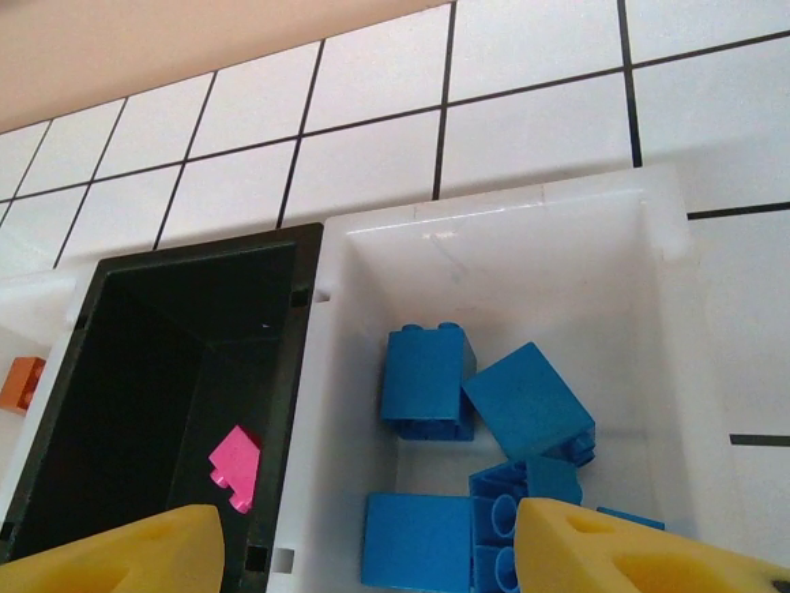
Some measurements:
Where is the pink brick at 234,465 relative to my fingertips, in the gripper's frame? 53 mm to the left, 80 mm down, 112 mm forward
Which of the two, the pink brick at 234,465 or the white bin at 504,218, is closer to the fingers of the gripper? white bin
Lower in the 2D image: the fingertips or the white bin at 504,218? the fingertips
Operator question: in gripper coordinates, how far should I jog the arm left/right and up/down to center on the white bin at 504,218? 49 mm to the right, 26 mm up
